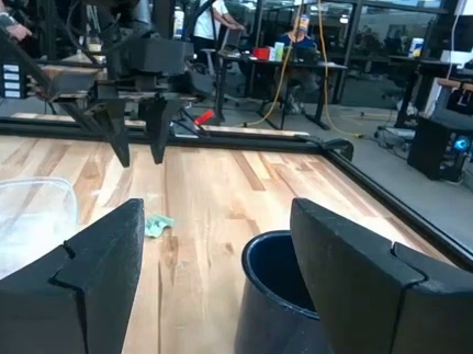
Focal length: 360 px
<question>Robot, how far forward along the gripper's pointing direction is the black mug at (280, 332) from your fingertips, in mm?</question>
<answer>59 mm</answer>
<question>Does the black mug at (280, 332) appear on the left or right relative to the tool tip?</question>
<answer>Right</answer>
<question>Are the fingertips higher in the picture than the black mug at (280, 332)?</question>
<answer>Yes</answer>
